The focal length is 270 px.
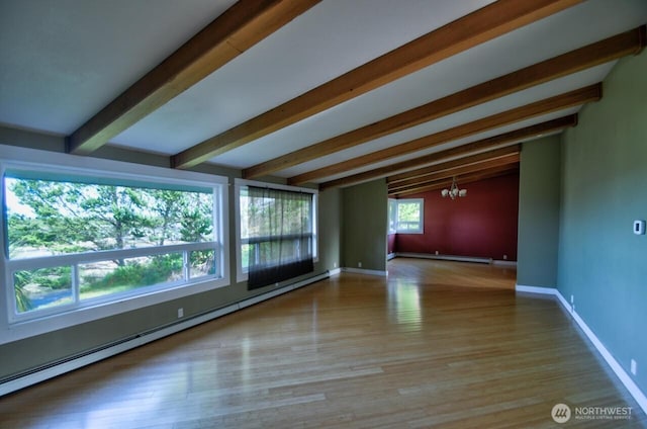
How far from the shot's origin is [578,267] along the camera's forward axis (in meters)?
3.74

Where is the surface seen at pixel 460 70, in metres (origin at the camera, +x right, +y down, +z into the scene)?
(1.14, -1.20, 2.28)

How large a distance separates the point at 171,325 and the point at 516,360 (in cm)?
385

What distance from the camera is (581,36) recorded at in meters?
2.13

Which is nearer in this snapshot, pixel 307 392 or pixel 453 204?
pixel 307 392

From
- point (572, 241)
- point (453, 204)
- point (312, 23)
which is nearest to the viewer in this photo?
point (312, 23)

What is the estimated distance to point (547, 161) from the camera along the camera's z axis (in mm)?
4996

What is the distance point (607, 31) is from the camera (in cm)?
211

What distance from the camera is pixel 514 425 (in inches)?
74.9

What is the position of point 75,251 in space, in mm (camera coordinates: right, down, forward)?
(-2419, 360, 2672)

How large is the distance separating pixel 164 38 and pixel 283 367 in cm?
274

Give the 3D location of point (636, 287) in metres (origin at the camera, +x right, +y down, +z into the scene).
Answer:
(2.53, 0.59, 2.22)

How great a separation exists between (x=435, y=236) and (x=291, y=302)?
6278mm

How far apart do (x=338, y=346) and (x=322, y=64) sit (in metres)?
2.80

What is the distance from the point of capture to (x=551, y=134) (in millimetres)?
4820

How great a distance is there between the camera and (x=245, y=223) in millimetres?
4422

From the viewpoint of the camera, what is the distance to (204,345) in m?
3.10

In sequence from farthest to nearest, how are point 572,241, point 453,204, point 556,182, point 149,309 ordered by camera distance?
point 453,204 → point 556,182 → point 572,241 → point 149,309

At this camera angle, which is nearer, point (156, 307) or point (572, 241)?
point (156, 307)

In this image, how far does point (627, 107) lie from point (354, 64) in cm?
251

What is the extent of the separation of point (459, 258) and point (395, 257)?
6.55 ft

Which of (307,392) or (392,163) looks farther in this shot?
(392,163)

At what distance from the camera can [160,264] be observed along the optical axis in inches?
134
